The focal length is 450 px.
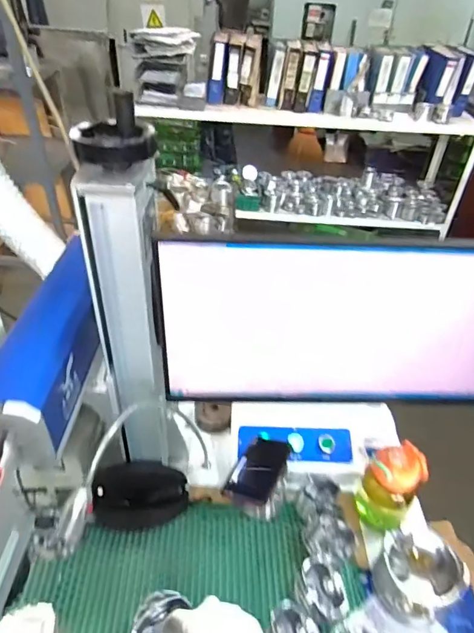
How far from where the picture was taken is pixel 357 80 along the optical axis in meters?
2.534

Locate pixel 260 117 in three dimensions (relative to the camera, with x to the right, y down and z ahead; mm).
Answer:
(142, -1218, 2736)

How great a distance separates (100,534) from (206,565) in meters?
0.183

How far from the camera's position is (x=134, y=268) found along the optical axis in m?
0.552

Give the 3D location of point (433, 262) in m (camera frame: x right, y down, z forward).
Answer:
(0.278, -0.076, 0.633)

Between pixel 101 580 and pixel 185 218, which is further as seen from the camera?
pixel 185 218

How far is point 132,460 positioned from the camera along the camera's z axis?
779mm

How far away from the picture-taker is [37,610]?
0.582m

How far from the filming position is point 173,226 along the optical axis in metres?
2.142

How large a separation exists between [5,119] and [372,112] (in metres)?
1.965

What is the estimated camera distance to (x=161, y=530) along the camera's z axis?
0.752 meters

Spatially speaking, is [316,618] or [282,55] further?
[282,55]

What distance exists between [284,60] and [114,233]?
97.62 inches

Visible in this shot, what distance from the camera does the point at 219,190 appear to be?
2340 mm

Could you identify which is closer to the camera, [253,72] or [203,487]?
[203,487]

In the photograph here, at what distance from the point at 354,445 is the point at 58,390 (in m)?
0.577

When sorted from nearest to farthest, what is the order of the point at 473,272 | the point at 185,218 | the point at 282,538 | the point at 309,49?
the point at 473,272
the point at 282,538
the point at 185,218
the point at 309,49

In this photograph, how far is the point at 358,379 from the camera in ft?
2.394

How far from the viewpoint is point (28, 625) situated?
0.567 metres

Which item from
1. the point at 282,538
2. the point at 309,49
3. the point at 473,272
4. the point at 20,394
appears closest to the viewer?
the point at 20,394

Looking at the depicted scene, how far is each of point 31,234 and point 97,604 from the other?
634 millimetres

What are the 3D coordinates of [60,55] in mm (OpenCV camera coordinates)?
(-945, -1390, 2390)

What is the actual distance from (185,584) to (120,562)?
0.108 m
